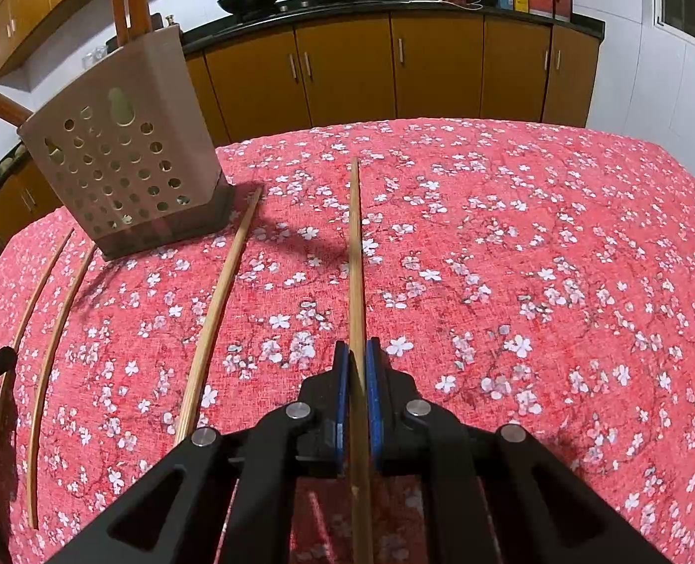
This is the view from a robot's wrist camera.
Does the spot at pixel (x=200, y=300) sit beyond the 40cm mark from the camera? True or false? False
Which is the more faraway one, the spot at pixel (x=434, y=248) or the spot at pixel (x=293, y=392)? I'd go with the spot at pixel (x=434, y=248).
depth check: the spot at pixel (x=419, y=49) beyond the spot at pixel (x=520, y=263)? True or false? True
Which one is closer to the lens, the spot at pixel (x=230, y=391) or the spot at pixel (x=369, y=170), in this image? The spot at pixel (x=230, y=391) is in front.
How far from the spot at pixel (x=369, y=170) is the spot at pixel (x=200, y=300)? Just about 15.3cm.
